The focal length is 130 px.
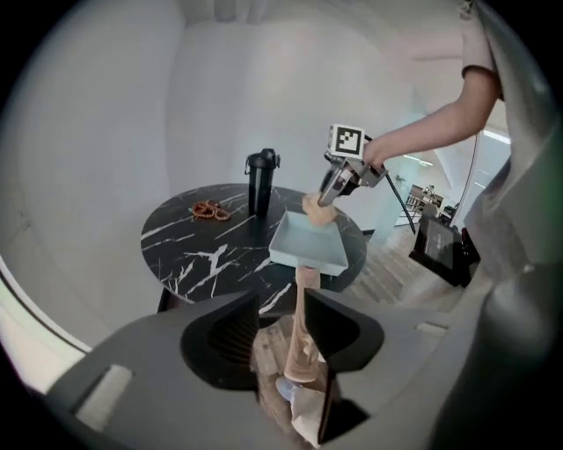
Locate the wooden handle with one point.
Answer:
(306, 279)

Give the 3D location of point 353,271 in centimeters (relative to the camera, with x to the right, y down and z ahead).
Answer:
(16.7, 10.3, 27.4)

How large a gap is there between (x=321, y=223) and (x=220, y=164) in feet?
2.819

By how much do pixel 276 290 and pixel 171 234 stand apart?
0.306m

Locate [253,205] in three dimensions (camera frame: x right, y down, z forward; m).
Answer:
(-0.089, -0.070, 0.436)

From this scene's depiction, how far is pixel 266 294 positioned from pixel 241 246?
0.442 feet

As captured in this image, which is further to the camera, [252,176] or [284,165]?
[284,165]

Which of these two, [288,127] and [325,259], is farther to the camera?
[288,127]

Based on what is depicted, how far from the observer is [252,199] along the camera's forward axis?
427 mm

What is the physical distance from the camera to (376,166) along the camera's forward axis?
25.2 centimetres

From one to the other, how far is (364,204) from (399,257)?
103.4cm

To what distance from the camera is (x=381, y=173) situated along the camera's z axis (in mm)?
256

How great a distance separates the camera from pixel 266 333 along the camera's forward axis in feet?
2.389

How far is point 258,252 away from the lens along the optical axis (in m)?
0.293

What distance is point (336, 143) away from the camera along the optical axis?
22.7 centimetres

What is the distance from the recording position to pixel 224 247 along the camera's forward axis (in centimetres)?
29.0

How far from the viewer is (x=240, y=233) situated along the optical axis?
348 mm

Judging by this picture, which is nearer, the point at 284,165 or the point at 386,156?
the point at 386,156
